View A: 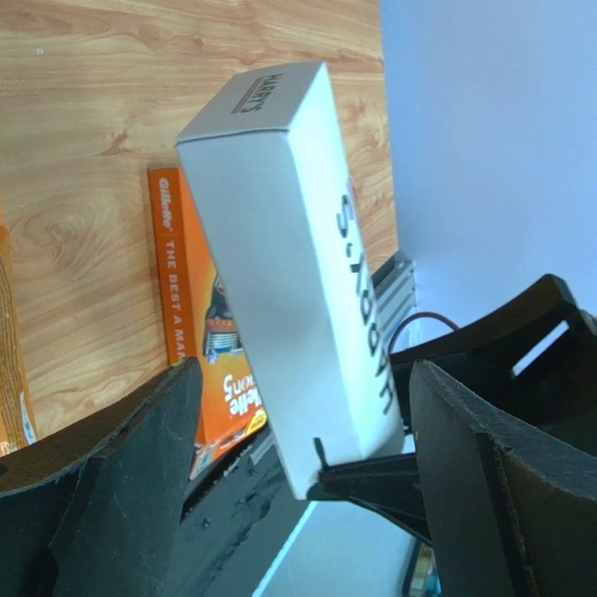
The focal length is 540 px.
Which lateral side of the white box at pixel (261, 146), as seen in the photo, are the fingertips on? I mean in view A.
Right
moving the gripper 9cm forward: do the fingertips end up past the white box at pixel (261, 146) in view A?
Yep
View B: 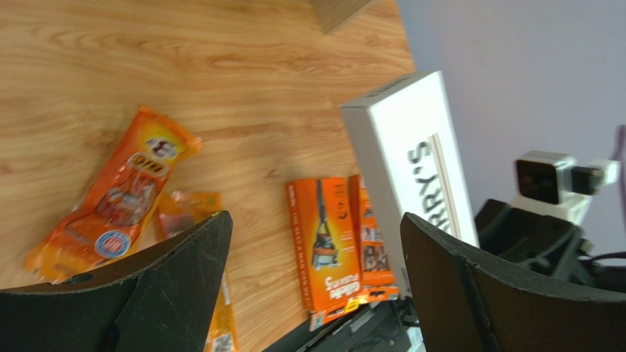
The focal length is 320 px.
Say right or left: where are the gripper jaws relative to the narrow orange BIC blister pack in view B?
Right
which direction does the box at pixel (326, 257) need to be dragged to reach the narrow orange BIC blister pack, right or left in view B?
Left
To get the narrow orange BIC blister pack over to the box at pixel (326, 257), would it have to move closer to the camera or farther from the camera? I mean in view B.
Farther
